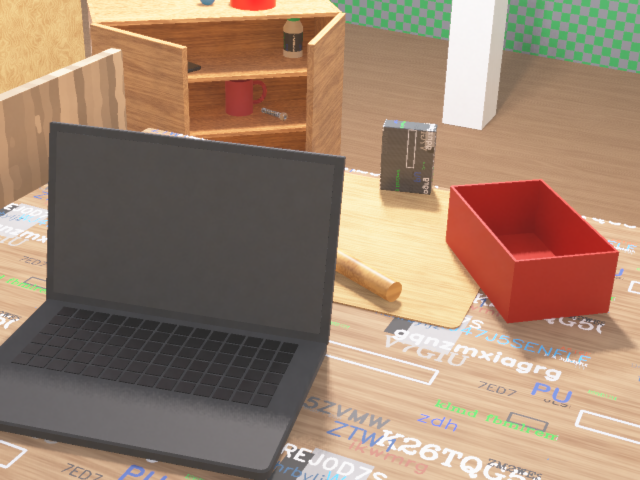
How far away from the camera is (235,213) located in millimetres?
1027

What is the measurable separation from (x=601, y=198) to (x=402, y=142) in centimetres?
183.8

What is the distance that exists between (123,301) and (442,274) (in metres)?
0.375

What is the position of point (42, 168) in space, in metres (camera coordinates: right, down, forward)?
(-0.406, -0.105, 1.467)

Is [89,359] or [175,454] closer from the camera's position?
[175,454]

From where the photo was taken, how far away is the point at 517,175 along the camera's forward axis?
3.194m

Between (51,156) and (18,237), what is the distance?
0.230m

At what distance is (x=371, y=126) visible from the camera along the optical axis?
3.557m

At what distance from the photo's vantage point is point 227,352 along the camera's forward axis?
1012mm

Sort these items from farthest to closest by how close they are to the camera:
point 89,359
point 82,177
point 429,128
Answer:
point 429,128
point 82,177
point 89,359

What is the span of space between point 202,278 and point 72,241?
0.493ft

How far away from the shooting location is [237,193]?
102.2cm

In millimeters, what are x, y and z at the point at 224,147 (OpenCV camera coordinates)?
(-97, -94, 1015)

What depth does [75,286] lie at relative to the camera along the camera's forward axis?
1088 mm

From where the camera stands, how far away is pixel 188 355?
1.005m

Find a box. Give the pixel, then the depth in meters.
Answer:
[407, 156], 1.377 meters

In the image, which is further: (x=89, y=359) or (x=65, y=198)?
(x=65, y=198)

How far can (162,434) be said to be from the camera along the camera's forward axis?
2.932 ft
